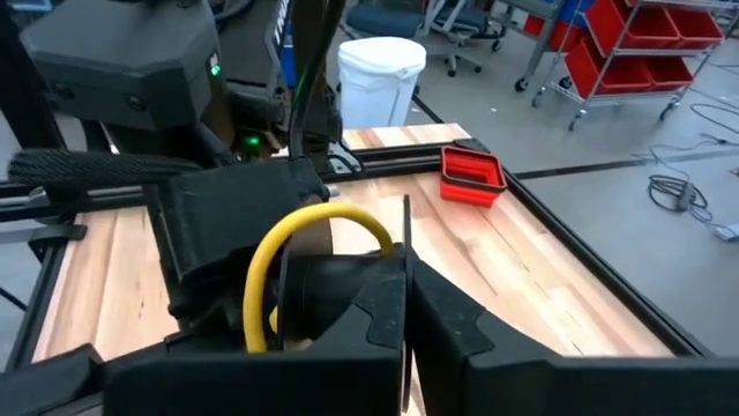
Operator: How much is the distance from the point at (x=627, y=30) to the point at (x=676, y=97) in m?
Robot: 1.28 m
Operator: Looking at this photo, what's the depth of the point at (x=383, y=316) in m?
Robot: 0.07 m
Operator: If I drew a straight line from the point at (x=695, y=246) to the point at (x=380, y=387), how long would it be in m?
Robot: 2.57 m
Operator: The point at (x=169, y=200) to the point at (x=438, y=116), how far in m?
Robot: 2.80 m
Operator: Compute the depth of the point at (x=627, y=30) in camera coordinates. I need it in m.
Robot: 2.49 m
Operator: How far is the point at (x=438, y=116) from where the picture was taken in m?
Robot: 2.77 m
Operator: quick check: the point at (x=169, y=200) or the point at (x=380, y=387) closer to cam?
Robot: the point at (x=380, y=387)
